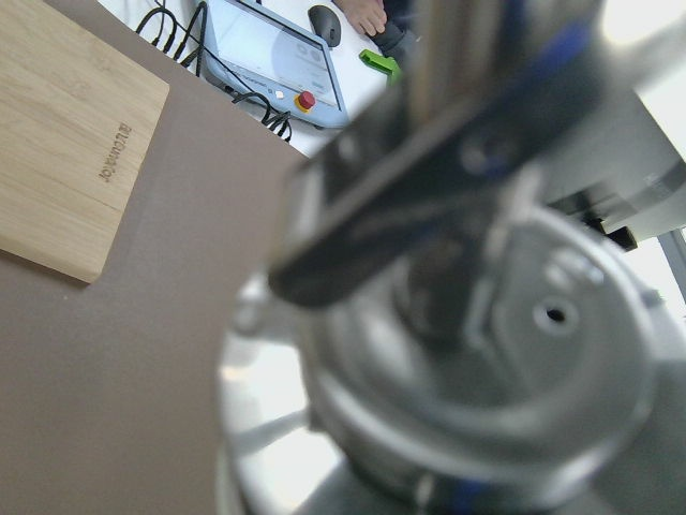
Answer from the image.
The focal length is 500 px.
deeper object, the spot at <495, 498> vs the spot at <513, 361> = spot at <513, 361>
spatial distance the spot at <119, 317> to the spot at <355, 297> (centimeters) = 31.0
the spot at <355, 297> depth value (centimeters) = 14.4
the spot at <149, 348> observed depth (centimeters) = 40.0
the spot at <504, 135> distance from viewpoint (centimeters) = 10.2
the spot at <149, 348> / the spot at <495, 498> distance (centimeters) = 33.9
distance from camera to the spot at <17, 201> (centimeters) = 35.8
